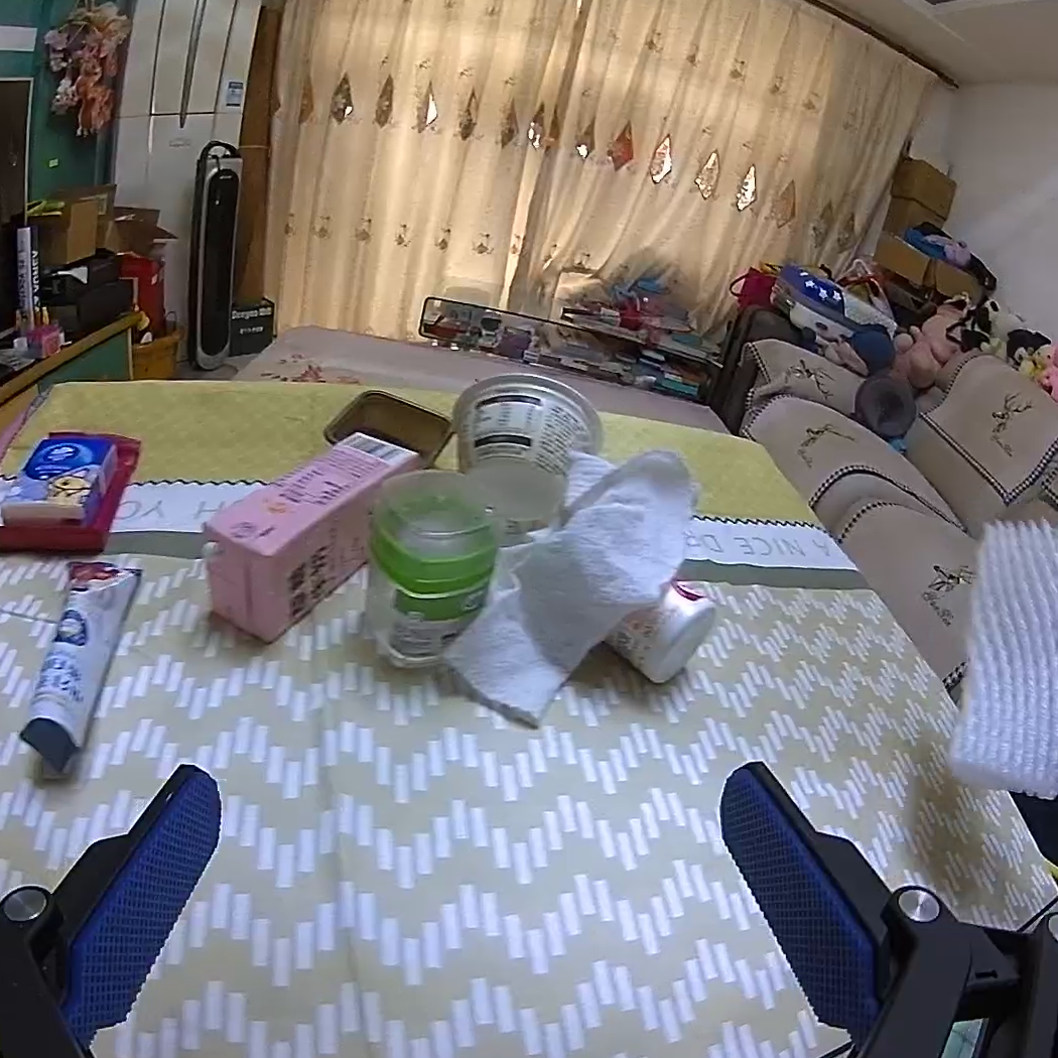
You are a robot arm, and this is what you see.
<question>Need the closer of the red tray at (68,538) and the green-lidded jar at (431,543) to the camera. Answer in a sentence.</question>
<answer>Of the red tray at (68,538) and the green-lidded jar at (431,543), the one in front from the camera's view is the green-lidded jar.</answer>
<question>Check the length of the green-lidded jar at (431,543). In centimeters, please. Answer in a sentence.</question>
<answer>In real life, the green-lidded jar at (431,543) is about 8.4cm long.</answer>
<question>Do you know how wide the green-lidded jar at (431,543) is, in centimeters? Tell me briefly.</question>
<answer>The green-lidded jar at (431,543) measures 5.0cm across.</answer>
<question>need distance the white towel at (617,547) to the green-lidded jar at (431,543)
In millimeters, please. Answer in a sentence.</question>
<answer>The distance from the white towel at (617,547) to the green-lidded jar at (431,543) is 84mm.</answer>
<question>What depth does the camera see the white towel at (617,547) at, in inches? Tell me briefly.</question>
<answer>The depth of the white towel at (617,547) is 10.5in.</answer>
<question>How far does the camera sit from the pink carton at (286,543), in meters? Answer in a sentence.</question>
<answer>From the lens, the pink carton at (286,543) is about 0.248m away.</answer>
